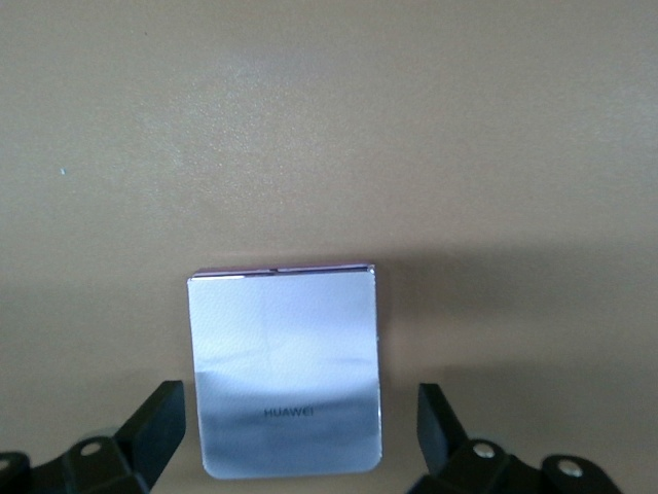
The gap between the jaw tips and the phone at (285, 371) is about 1.4 cm.
